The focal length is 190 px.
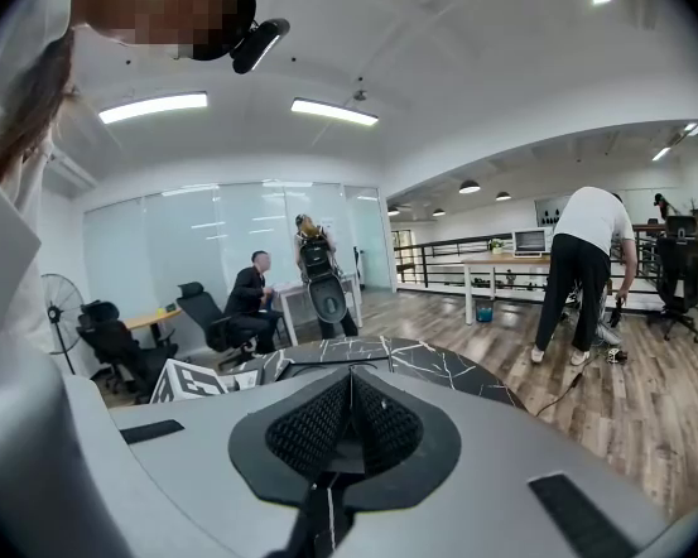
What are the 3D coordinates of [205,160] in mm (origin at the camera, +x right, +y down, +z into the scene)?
(-2185, -1776, 2219)

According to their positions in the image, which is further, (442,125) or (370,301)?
(370,301)

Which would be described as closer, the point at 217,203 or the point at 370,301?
the point at 217,203

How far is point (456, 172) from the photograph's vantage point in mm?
2694

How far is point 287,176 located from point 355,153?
5.121ft

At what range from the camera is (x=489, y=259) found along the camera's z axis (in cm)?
172.3

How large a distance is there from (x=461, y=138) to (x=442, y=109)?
66.4cm

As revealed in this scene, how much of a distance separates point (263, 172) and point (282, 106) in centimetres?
115.9

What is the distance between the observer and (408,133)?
303.8 centimetres

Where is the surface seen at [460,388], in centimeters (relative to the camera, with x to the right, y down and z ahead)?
(23.6, 23.4, 34.1)

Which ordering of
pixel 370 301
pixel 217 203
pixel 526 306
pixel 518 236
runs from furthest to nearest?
pixel 370 301 > pixel 217 203 > pixel 526 306 > pixel 518 236

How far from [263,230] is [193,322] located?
1715mm

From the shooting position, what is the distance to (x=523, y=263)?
1.38m

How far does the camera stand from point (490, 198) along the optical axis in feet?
12.91

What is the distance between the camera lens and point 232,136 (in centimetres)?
236.6

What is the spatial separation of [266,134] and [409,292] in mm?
4043

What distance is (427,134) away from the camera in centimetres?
274.7

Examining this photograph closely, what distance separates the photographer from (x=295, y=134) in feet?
9.42

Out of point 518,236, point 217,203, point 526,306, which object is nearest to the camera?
point 518,236

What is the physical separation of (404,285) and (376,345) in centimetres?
383.6

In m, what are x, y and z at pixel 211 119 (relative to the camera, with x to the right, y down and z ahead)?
(-2.216, -2.543, 2.122)

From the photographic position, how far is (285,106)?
94.19 inches
